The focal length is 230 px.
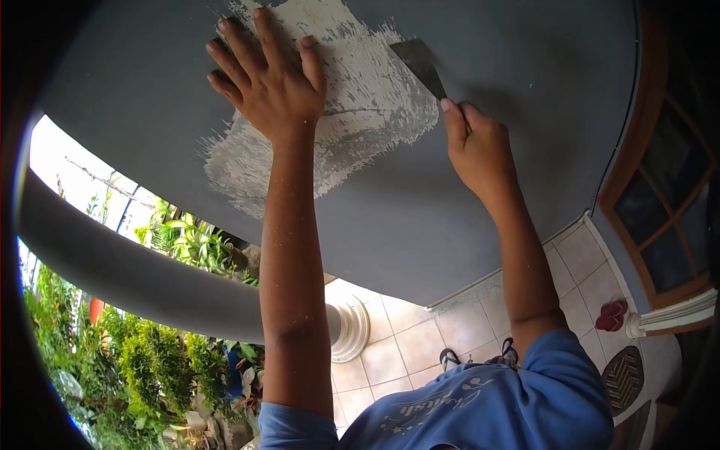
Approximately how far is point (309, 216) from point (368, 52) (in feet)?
0.674

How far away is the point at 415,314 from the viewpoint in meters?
1.409

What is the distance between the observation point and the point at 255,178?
1.017ft

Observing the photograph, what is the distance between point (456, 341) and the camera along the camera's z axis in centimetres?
120.3

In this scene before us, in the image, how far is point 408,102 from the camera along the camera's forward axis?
0.920 ft

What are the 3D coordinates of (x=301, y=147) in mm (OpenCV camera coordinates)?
(-75, -89, 231)

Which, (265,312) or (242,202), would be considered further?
(242,202)

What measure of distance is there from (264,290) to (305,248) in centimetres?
6.9

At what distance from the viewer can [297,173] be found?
232 millimetres

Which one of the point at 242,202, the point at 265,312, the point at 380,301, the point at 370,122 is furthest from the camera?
the point at 380,301

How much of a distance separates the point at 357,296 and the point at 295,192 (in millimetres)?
1540

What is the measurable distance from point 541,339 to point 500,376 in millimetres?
72

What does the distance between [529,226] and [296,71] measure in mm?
318

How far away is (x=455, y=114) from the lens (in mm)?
212

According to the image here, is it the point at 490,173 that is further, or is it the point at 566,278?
the point at 566,278

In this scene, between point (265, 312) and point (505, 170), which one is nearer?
point (505, 170)

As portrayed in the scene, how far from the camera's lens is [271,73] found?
0.178m

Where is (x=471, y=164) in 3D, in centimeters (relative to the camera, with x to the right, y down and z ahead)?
(10.4, -6.8, 21.5)

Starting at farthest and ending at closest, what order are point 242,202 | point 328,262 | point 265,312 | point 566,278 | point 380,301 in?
point 380,301 → point 566,278 → point 328,262 → point 242,202 → point 265,312

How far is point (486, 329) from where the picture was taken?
1.141 meters

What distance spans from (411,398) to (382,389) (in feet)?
4.125

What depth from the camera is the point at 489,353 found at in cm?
96.5

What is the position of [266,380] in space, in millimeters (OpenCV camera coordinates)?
(-120, 172, 204)
